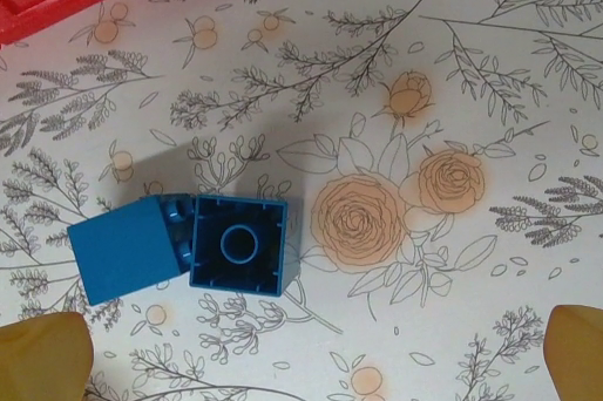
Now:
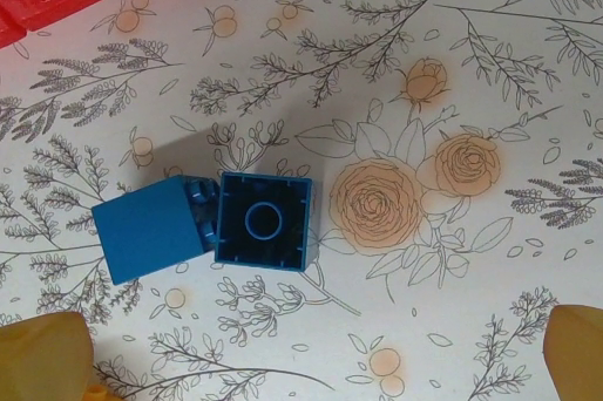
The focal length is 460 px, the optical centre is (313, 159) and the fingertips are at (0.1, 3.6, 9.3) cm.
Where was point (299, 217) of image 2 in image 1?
[275, 240]
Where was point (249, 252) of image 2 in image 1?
[224, 276]
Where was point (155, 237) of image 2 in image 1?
[131, 258]
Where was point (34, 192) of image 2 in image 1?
[14, 207]
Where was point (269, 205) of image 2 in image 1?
[244, 228]
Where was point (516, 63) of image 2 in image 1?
[502, 77]
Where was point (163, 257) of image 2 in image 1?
[139, 278]
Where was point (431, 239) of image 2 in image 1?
[413, 257]
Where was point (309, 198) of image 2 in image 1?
[284, 222]
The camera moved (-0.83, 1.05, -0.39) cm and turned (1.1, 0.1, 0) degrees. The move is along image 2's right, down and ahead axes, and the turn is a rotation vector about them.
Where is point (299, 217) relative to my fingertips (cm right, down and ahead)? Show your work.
Match in image 1: (275, 240)
Lens distortion: small
With the camera's turn undone = (275, 240) rotated by (-1.1, -0.1, 0) degrees = (274, 249)
Shift in y = 249 - 217 = 32 px
Pixels from centre = 249 - 159 = 90 px
Depth = (focal length × move down - pixels from centre × move ahead) / shift = (460 × 1.05 - 90 × (-0.39)) / 32 = (483 - (-35.1)) / 32 = 518.1 / 32 = 16.2 cm
Right of the camera = (x - centre x) × depth / focal length = (299 - 313) × 16.2 / 460 = -0.5 cm
Down from the camera = (y - centre y) × depth / focal length = (217 - 159) × 16.2 / 460 = 2.0 cm
Offset = (right, down, depth) - fingertips = (-0.5, 2.0, 16.2) - (0.1, 3.6, 9.3) = (-0.6, -1.6, 6.9) cm
Between the fingers? no
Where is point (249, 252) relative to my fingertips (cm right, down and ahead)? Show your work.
Match in image 1: (224, 276)
Lens distortion: small
With the camera's turn undone = (224, 276) rotated by (-1.1, -0.1, 0) degrees = (223, 285)
Shift in y = 285 - 252 = 33 px
Pixels from centre = 285 - 159 = 126 px
Depth = (focal length × move down - pixels from centre × move ahead) / shift = (460 × 1.05 - 126 × (-0.39)) / 33 = (483 - (-49.14)) / 33 = 532.14 / 33 = 16.1 cm
Right of the camera = (x - centre x) × depth / focal length = (249 - 313) × 16.1 / 460 = -2.2 cm
Down from the camera = (y - centre y) × depth / focal length = (252 - 159) × 16.1 / 460 = 3.3 cm
Offset = (right, down, depth) - fingertips = (-2.2, 3.3, 16.1) - (0.1, 3.6, 9.3) = (-2.3, -0.3, 6.8) cm
Between the fingers? no
